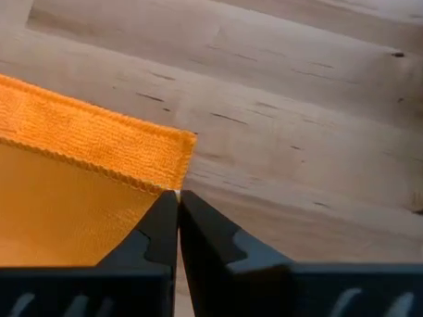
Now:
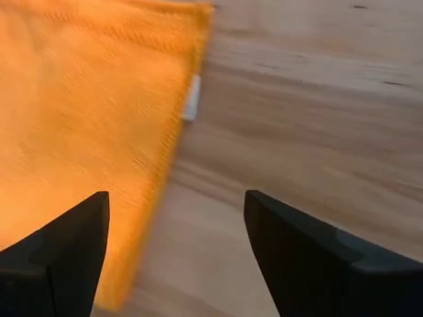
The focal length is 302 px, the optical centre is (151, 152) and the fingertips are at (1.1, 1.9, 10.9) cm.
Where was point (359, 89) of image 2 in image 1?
[298, 207]
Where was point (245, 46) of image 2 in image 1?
[218, 168]
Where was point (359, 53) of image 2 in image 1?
[296, 180]
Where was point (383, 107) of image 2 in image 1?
[313, 221]
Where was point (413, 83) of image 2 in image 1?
[330, 205]
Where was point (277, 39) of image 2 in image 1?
[241, 165]
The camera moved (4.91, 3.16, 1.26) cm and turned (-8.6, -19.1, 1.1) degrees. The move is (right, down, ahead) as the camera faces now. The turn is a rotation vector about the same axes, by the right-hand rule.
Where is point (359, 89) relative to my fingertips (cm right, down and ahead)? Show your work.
Match in image 1: (298, 207)
Lens distortion: small
With the camera's turn undone = (298, 207) rotated by (8.6, 19.1, -1.1) degrees = (450, 164)
Parallax in x = 450 - 359 = 91 px
Pixels from centre = 450 - 151 = 299 px
Depth = (focal length · move right - pixels from centre · move ahead) / parallax = (302 · 4.91 - 299 · 1.26) / 91 = (1482.82 - 376.74) / 91 = 1106.08 / 91 = 12.2 cm
Right of the camera = (x - centre x) · depth / focal length = (359 - 151) · 12.2 / 302 = 8.4 cm
Down from the camera = (y - centre y) · depth / focal length = (89 - 152) · 12.2 / 302 = -2.5 cm
Offset = (right, down, depth) - fingertips = (8.4, -2.5, 12.2) - (1.1, 1.9, 10.9) = (7.3, -4.4, 1.3) cm
Between the fingers? no
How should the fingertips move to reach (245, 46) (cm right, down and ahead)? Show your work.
Match in image 1: (218, 168)
Lens distortion: small
With the camera's turn undone = (218, 168) rotated by (8.6, 19.1, -1.1) degrees = (337, 119)
Parallax in x = 337 - 245 = 92 px
Pixels from centre = 337 - 151 = 186 px
Depth = (focal length · move right - pixels from centre · move ahead) / parallax = (302 · 4.91 - 186 · 1.26) / 92 = (1482.82 - 234.36) / 92 = 1248.46 / 92 = 13.6 cm
Right of the camera = (x - centre x) · depth / focal length = (245 - 151) · 13.6 / 302 = 4.2 cm
Down from the camera = (y - centre y) · depth / focal length = (46 - 152) · 13.6 / 302 = -4.8 cm
Offset = (right, down, depth) - fingertips = (4.2, -4.8, 13.6) - (1.1, 1.9, 10.9) = (3.1, -6.7, 2.7) cm
Between the fingers? no
